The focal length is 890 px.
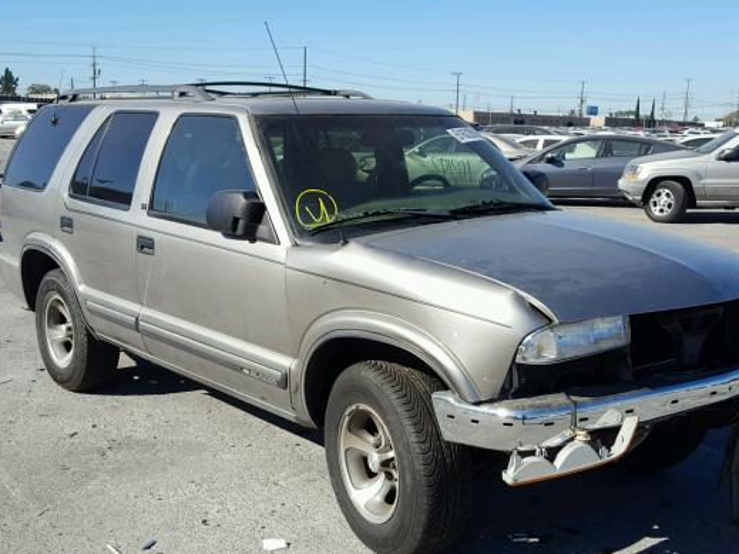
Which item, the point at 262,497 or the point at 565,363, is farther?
the point at 262,497

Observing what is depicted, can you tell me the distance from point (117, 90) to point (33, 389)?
2.05 m

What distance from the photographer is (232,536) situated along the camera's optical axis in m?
3.89

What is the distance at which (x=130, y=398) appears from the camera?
583 centimetres

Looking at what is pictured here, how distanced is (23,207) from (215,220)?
2636 millimetres

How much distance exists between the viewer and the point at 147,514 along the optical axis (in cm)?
409

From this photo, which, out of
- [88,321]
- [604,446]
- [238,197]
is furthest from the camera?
[88,321]

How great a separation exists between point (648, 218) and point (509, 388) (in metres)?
14.2

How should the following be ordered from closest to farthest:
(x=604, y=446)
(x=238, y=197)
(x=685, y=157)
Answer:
(x=604, y=446)
(x=238, y=197)
(x=685, y=157)

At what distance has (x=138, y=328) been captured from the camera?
4968 mm

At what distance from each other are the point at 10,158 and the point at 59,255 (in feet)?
4.13

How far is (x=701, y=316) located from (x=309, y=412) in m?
1.72

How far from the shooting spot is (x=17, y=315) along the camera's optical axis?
8.15 m

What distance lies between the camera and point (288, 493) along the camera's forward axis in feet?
14.2

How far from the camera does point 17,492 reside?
14.3 feet

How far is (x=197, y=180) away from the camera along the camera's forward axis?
15.2 feet

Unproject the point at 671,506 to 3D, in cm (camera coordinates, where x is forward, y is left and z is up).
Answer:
(419, -143, -109)

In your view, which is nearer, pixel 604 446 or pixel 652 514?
pixel 604 446

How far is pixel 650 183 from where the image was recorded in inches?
630

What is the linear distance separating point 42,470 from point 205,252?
142 centimetres

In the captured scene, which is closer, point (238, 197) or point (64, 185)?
point (238, 197)

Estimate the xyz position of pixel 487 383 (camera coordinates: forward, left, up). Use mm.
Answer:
(3149, -419, -378)

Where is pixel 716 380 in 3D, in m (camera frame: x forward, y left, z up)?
(3.36, -1.33, -0.40)
